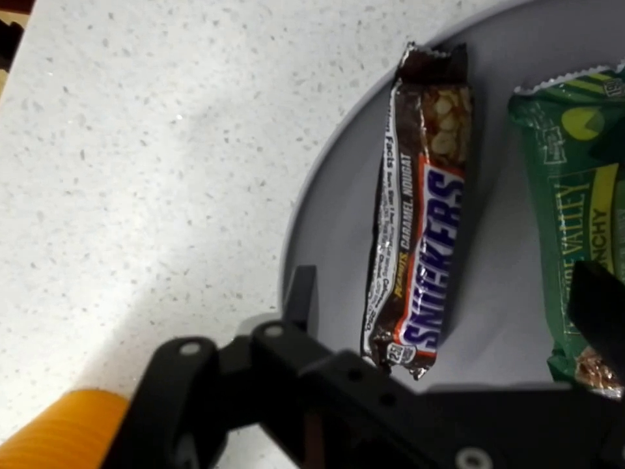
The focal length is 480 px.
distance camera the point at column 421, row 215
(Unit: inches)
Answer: That's 6.9 in.
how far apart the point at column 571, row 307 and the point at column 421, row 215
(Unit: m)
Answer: They're about 0.060 m apart.
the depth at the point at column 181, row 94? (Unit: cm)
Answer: Somewhere near 20.4 cm.
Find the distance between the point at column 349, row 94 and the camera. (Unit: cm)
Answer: It's about 19.4 cm away.
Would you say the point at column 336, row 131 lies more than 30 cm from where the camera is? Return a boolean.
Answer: false
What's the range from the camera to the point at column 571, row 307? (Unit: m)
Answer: Maybe 0.153 m.
